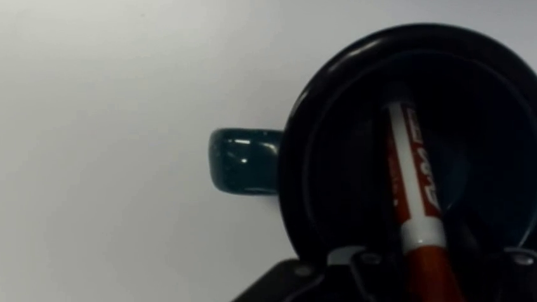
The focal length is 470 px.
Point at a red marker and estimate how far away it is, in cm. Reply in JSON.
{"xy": [433, 283], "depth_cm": 14.9}
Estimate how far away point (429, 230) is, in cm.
16.2
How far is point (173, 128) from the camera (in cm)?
24.4
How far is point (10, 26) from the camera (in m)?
0.23
